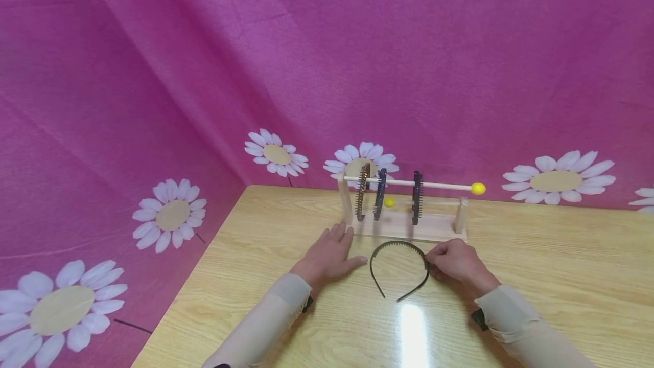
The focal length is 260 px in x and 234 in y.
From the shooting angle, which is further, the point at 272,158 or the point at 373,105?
the point at 272,158

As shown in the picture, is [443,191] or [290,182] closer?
[443,191]

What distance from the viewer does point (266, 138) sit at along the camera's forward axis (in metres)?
0.640

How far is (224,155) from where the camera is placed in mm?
700

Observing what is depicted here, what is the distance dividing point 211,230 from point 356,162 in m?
0.446

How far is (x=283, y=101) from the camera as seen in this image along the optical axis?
0.489m

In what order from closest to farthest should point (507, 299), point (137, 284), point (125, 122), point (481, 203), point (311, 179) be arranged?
point (507, 299) < point (125, 122) < point (137, 284) < point (481, 203) < point (311, 179)

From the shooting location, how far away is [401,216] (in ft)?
2.062

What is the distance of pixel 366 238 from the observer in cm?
62.3

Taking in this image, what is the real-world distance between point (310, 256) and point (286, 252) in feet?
0.498

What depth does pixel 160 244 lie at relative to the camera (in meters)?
0.541

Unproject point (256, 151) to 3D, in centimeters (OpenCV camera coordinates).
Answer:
(-18.0, -9.9, 69.0)

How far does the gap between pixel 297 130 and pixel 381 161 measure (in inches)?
8.38

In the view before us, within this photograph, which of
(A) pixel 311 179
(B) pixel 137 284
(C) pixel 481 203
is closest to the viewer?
(B) pixel 137 284

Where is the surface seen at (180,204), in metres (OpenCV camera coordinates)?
(-0.321, 0.050, 0.578)

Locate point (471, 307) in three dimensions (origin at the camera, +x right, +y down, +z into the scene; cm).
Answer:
(27.3, 25.1, 47.1)

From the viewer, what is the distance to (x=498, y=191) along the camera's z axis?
23.15 inches

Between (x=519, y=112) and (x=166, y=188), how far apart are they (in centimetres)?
67.0

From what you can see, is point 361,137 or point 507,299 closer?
point 507,299

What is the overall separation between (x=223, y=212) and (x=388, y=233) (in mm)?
470

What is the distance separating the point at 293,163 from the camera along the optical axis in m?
0.692

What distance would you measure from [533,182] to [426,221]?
234mm

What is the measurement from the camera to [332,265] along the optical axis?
0.502 meters
